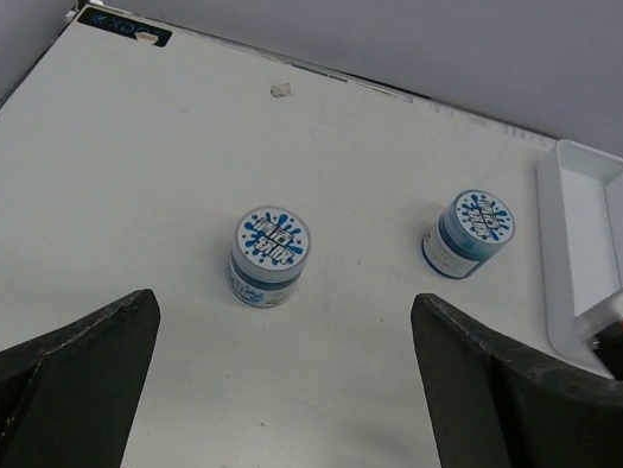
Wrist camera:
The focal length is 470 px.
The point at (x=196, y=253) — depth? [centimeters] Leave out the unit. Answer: 43.5
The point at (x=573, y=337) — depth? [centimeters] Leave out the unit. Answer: 43.9
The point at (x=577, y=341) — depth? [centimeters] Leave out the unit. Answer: 43.9
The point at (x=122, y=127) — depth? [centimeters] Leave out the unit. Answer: 49.4
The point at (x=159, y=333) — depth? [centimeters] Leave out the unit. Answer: 38.8
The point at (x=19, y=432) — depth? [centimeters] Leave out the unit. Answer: 7.7
